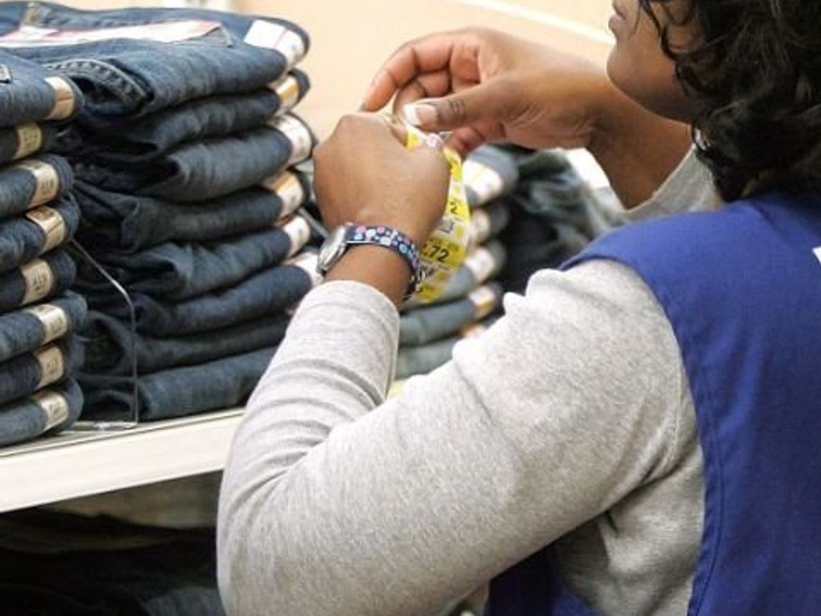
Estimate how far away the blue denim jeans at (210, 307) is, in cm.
418.4
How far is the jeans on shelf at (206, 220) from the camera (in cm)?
413.1
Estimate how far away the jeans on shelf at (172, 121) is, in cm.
411.9
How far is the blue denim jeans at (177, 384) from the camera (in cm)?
413.7
